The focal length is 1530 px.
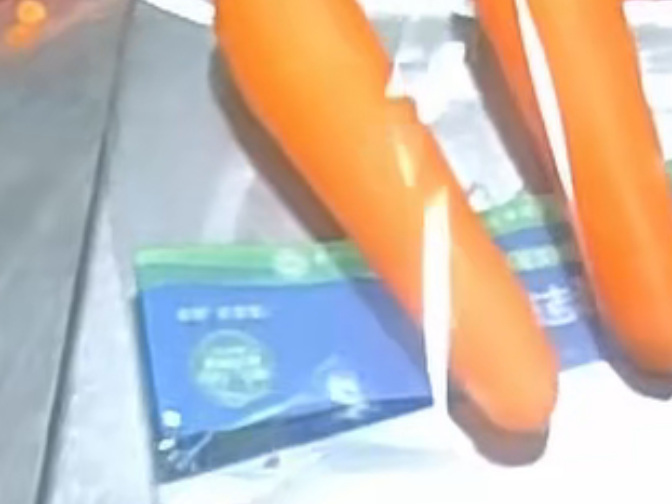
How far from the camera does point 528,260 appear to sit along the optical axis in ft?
1.62

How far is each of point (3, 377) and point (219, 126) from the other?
5.83 inches

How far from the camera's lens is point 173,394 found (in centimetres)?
46.1

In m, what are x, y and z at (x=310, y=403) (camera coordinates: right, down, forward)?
(-0.008, 0.046, 0.473)

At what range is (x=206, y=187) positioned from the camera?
0.52 metres

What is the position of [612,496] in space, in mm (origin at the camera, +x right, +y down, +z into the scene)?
(84, 74, 459)

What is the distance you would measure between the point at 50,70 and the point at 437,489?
30.6cm

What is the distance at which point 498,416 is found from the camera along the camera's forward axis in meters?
0.45

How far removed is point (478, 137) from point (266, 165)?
0.238 ft

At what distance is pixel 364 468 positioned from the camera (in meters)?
0.47

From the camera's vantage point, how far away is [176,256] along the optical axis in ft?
1.60

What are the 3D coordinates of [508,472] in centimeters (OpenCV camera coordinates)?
(5.3, 6.7, 46.6)

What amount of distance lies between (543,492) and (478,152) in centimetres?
12.1

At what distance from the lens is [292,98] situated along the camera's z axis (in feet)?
1.64

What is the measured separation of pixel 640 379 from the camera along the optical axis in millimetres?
465

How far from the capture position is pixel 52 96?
2.218 ft
